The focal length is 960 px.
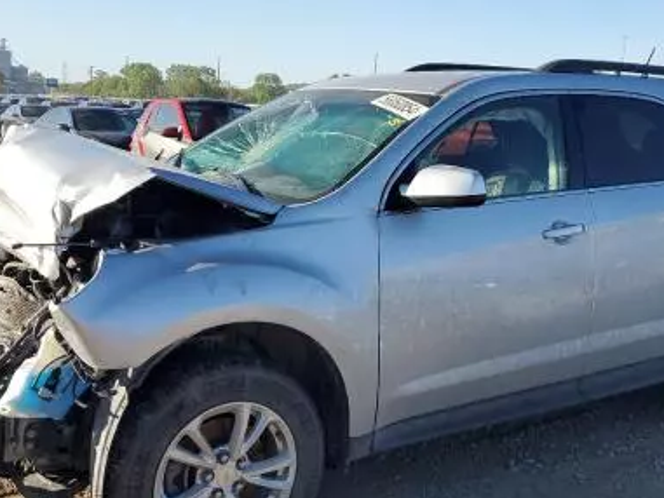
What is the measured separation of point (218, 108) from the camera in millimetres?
14996

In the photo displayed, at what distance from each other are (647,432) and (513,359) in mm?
1374

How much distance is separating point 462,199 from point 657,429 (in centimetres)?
226

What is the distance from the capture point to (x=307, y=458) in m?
3.55

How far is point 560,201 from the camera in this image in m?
4.29

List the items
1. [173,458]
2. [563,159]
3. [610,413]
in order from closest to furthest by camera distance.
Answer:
1. [173,458]
2. [563,159]
3. [610,413]

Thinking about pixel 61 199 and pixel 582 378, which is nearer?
pixel 61 199

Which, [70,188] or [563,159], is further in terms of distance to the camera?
[563,159]

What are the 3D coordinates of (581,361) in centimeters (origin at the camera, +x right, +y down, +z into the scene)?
(114, 51, 439)

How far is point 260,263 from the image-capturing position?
3.44m

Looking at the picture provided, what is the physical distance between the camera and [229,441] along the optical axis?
11.2ft

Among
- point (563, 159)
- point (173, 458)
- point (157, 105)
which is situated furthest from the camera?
point (157, 105)

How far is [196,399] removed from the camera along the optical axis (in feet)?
10.7

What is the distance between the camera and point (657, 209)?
15.1 feet

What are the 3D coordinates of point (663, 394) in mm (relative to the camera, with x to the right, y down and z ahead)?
(1951, 856, 5656)

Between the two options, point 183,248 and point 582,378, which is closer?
point 183,248

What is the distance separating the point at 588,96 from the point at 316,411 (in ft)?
6.97

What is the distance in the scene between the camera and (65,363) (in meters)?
3.37

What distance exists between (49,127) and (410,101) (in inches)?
69.4

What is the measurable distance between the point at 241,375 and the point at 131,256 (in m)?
0.56

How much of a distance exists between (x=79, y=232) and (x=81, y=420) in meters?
0.67

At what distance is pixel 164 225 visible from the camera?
3.57 m

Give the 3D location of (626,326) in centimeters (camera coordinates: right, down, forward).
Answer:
(139, 37, 453)
